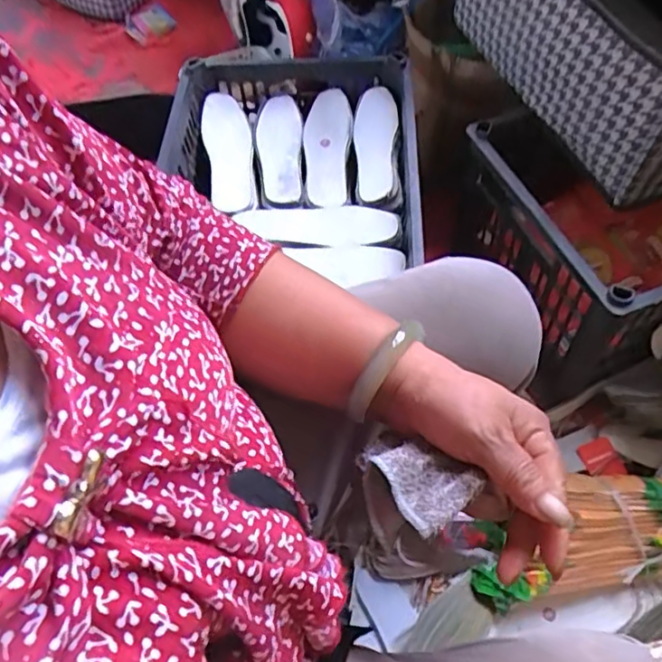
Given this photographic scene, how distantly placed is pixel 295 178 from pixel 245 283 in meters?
0.53

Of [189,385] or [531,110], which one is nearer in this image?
[189,385]

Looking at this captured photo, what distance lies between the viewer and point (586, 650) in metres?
0.33

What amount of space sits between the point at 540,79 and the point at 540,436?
603 millimetres

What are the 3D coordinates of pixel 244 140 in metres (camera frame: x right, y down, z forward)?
(-0.134, -0.296, 0.942)

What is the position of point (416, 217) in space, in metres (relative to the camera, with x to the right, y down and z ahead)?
(0.110, -0.145, 0.777)

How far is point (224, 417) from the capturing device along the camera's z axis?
0.29 meters

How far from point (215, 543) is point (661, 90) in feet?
2.02

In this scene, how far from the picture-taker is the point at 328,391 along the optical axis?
39.3 centimetres

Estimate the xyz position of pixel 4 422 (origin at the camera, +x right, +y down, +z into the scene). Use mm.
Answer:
(-107, 30, 199)

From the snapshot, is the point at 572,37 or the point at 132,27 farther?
the point at 132,27

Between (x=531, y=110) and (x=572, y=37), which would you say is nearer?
(x=572, y=37)

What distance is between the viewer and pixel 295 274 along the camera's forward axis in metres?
0.40

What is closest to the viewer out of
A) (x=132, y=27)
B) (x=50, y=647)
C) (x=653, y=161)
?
(x=50, y=647)

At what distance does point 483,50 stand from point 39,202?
2.718ft

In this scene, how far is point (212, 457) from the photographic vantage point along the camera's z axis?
26.2cm

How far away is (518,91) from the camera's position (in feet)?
2.77

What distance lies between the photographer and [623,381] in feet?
2.72

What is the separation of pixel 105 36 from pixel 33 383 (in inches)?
65.68

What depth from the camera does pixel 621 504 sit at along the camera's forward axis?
716 mm

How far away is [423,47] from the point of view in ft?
3.29

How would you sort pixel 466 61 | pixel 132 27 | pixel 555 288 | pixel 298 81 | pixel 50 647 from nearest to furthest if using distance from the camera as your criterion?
pixel 50 647, pixel 555 288, pixel 466 61, pixel 298 81, pixel 132 27

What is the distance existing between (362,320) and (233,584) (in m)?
0.18
